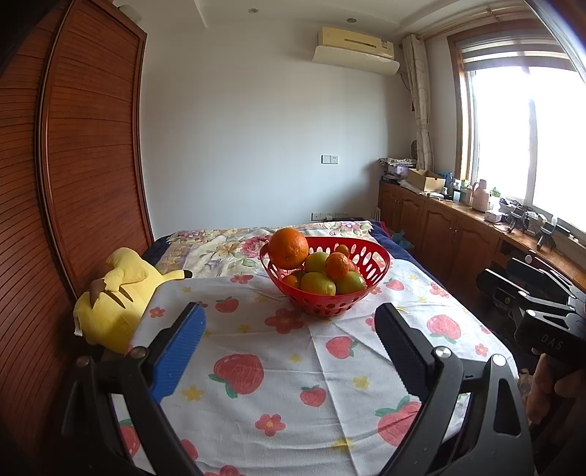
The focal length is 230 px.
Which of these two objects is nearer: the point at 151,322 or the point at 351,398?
the point at 351,398

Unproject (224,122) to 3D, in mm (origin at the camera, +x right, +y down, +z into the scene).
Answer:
(-626, -1134, 1835)

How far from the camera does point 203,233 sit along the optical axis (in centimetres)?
140.3

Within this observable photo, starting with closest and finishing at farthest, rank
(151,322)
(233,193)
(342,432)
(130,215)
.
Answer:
(342,432), (151,322), (130,215), (233,193)

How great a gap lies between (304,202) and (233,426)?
2.18m

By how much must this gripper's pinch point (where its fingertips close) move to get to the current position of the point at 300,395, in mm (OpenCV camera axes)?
(13, 170, 121)

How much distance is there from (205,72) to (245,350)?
232.1cm

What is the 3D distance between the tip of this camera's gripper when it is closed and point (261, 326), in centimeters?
27.9

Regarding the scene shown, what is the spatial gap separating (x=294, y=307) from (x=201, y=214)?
2.02m

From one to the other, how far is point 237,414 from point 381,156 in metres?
2.48

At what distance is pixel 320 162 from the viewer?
6.971 feet

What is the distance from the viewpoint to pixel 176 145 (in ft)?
6.05

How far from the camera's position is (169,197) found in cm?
204.0

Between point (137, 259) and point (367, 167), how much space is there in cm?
222.3

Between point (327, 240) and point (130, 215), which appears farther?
point (130, 215)

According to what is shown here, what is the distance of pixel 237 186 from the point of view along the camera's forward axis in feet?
6.95

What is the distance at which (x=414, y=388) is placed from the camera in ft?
0.22

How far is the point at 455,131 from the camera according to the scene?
1.44 m

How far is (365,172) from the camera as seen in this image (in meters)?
2.22

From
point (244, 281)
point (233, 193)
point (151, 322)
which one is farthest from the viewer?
point (233, 193)

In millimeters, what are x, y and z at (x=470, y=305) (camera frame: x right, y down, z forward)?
(1219, 425, 1133)

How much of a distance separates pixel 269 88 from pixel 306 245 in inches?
78.41

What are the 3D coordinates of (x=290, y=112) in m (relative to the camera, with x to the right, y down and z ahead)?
(-0.003, -1.240, 1.885)

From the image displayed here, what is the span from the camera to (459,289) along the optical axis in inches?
48.94

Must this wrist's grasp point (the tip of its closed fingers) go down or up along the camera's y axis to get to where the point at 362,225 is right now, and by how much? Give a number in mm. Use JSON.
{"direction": "up", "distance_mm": 157}

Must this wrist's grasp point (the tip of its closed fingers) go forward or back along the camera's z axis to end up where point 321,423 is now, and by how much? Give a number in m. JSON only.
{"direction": "forward", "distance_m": 0.080}

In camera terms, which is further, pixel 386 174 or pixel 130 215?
pixel 386 174
